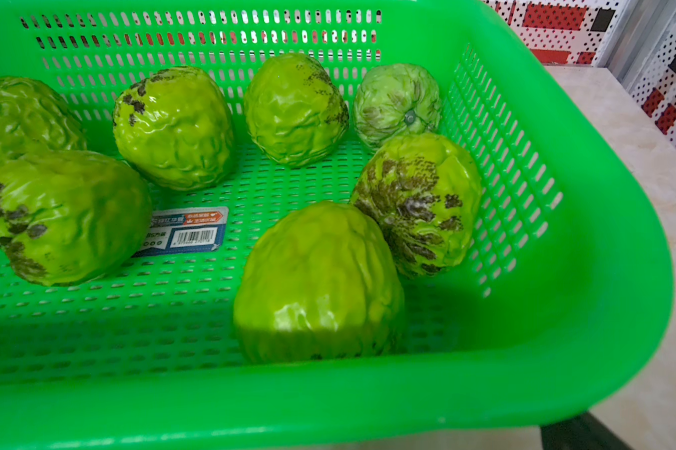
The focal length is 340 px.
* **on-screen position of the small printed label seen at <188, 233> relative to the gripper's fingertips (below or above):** above
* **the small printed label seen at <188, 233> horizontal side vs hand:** left
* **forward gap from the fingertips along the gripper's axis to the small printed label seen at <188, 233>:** 125 mm
